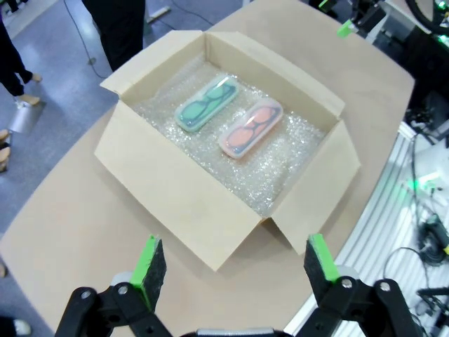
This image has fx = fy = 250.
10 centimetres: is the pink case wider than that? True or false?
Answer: False.
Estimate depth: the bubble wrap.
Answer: 50.2 centimetres.
